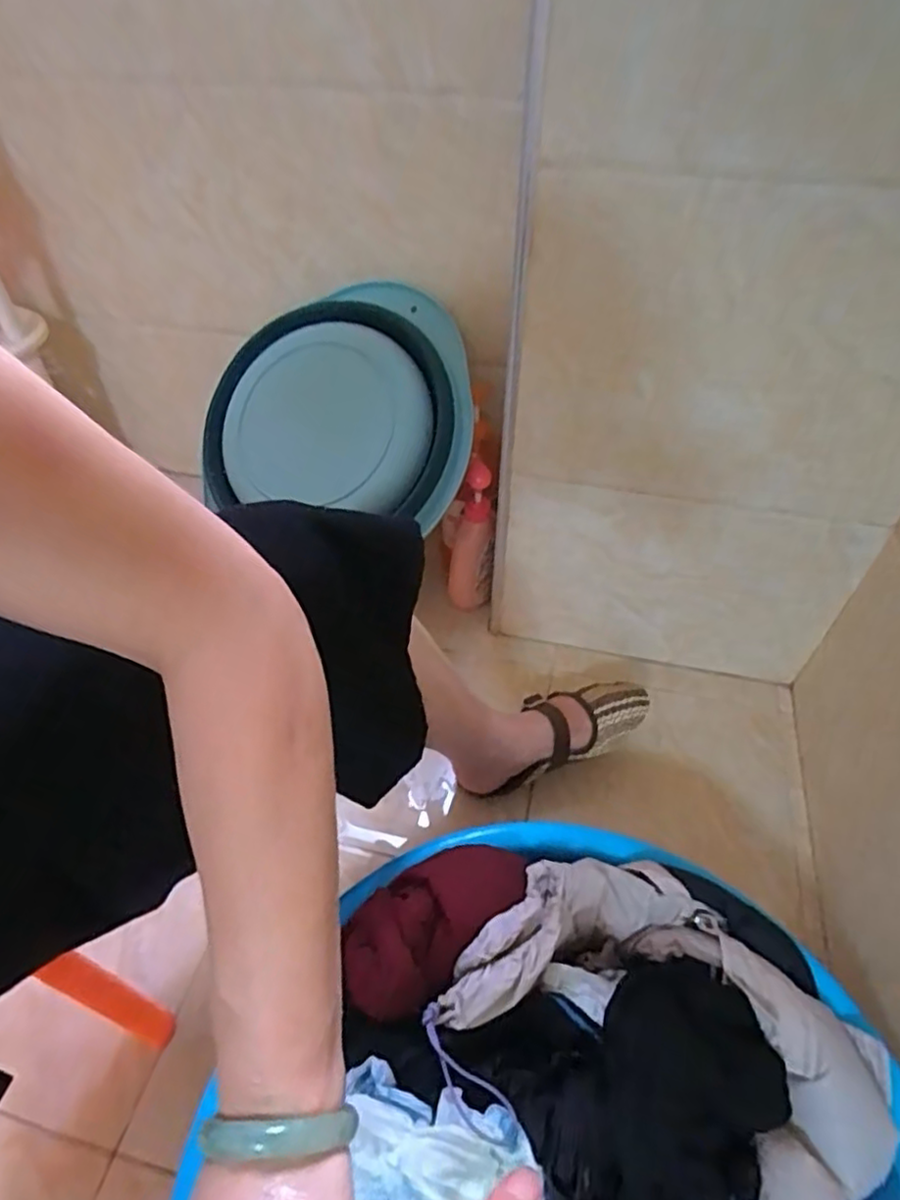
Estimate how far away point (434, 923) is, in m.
0.46
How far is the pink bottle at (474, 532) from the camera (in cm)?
90.6
